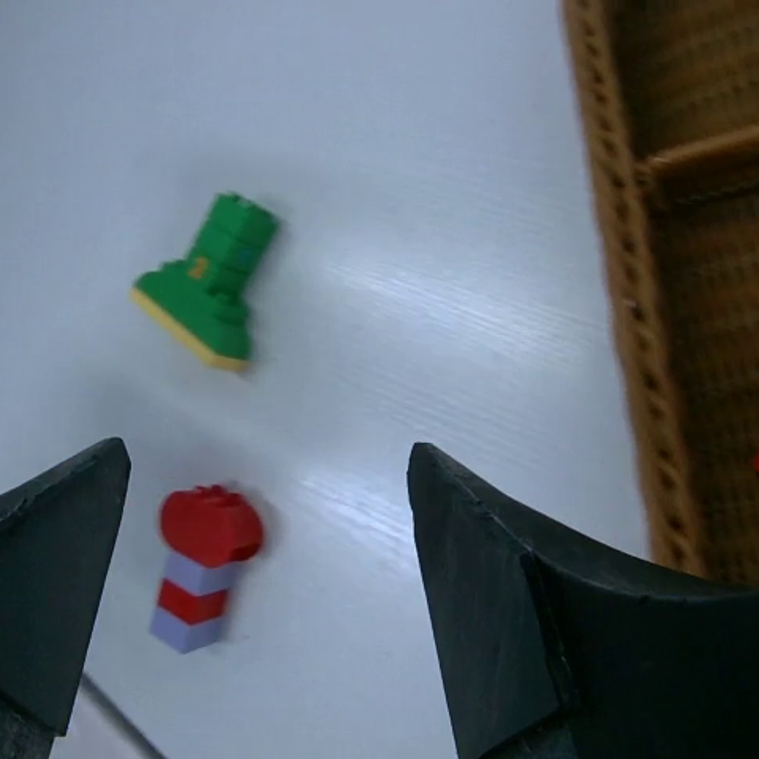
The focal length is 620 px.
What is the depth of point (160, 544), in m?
0.443
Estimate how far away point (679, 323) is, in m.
0.277
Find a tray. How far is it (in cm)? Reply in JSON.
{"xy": [677, 83], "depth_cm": 28.6}
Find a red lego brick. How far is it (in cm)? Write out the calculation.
Location: (188, 607)
Edges: (158, 599), (223, 609)
Size in the image = √((223 − 158)² + (609 − 599)²) = 66 px
Real size ≈ 4.2 cm
Distance from the camera = focal length × real size / size in the image = 620 × 4.2 / 66 = 39.5 cm
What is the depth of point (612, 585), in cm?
6.5
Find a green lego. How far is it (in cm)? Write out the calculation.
Location: (192, 293)
Edges: (178, 337), (277, 225)
Size in the image = √((277 − 178)² + (337 − 225)²) = 149 px
Real size ≈ 9.9 cm
Distance from the camera = focal length × real size / size in the image = 620 × 9.9 / 149 = 41.2 cm
